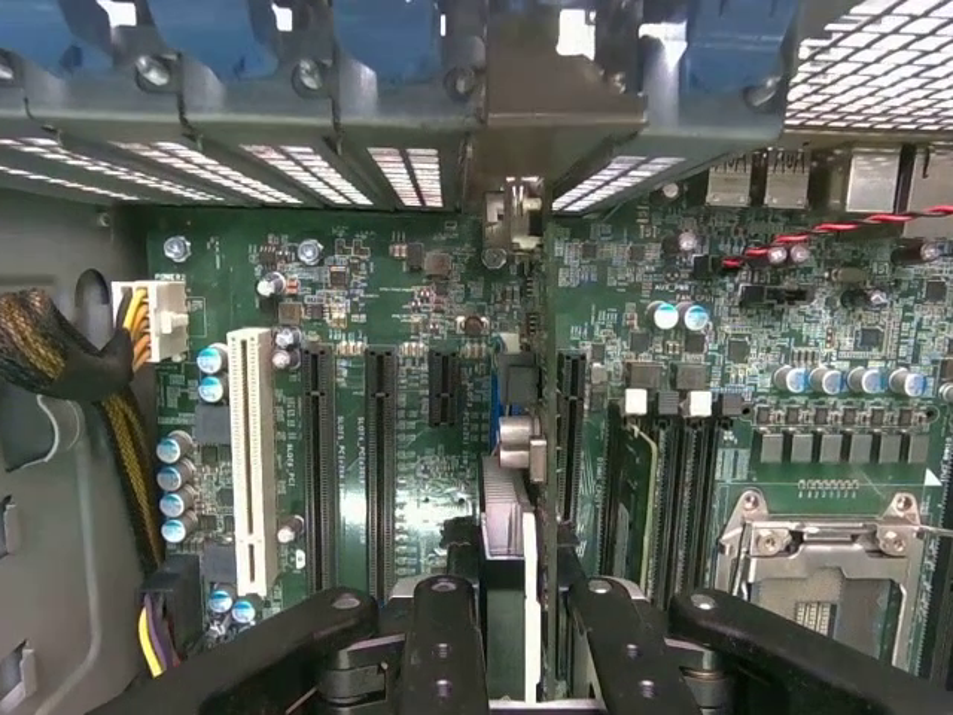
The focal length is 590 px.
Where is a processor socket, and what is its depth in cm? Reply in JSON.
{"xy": [842, 577], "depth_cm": 20.8}
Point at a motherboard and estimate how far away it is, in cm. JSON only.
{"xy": [752, 428], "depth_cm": 20.1}
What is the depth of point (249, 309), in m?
0.189
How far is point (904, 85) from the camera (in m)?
0.115
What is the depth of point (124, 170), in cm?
11.8
